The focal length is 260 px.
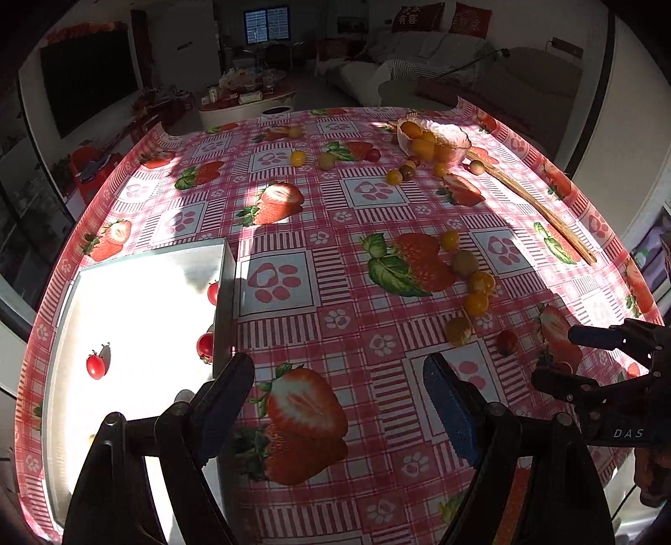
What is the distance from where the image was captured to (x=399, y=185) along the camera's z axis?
1.032 feet

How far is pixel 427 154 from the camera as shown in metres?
0.33

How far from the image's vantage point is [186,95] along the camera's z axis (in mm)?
2515

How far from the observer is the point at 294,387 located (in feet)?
0.56

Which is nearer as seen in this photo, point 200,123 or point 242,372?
point 242,372

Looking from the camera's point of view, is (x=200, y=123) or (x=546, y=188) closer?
(x=546, y=188)

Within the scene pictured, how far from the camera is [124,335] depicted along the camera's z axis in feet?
0.59

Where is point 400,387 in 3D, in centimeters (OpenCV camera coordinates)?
(4.4, 7.1, 17.0)

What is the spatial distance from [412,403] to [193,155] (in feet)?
1.73

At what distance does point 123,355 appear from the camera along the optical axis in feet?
0.55

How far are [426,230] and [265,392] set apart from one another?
8.76 inches

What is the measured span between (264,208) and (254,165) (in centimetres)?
12.1

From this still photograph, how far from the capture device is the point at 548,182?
32.9 cm

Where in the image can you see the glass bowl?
(432, 141)

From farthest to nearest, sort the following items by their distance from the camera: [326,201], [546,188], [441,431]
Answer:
[546,188], [326,201], [441,431]

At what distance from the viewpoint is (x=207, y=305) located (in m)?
0.20

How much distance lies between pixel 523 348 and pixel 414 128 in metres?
0.34

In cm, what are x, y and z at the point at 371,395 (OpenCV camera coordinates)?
(2.3, 7.5, 16.8)

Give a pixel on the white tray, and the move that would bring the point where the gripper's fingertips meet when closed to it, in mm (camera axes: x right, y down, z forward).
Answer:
[138, 301], offset (-199, -20, 71)
